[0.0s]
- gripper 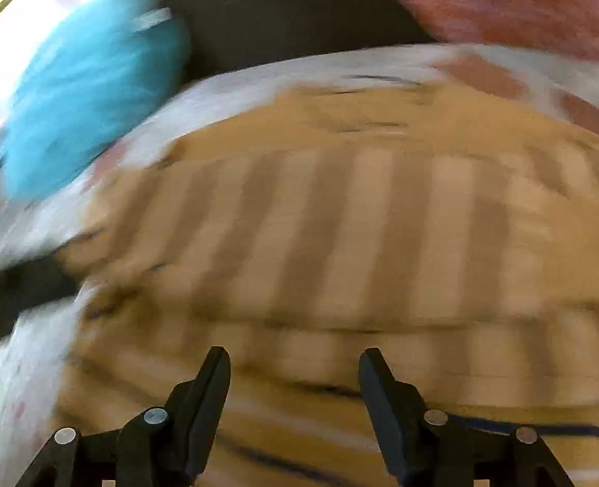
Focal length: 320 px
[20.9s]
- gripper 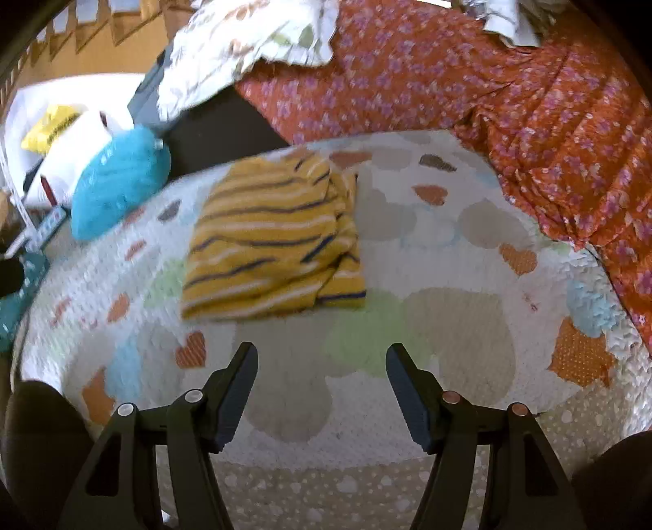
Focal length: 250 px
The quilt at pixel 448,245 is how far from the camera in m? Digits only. 0.278
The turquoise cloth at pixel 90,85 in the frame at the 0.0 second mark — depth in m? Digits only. 0.331
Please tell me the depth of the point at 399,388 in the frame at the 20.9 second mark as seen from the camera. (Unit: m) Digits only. 0.093
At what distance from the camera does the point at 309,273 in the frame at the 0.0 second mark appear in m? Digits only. 0.160
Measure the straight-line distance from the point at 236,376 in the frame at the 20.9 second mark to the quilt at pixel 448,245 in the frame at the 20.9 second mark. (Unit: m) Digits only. 0.278
